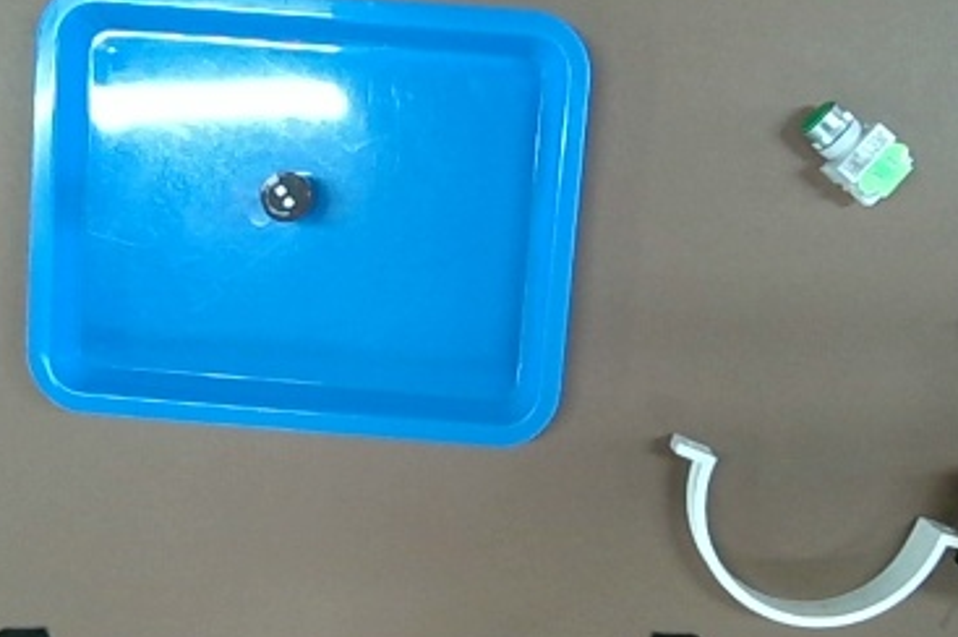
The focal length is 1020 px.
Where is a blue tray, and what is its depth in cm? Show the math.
Position in the image: (395, 309)
Endpoints: (32, 193), (576, 232)
Apparent size = √((576 − 32)² + (232 − 193)²) = 545 px
True size ≈ 33.4 cm
Depth = focal length × true size ÷ apparent size = 1020 × 33.4 ÷ 545 = 62.5 cm
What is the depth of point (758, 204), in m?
0.64
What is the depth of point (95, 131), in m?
0.64
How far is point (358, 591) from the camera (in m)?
0.67
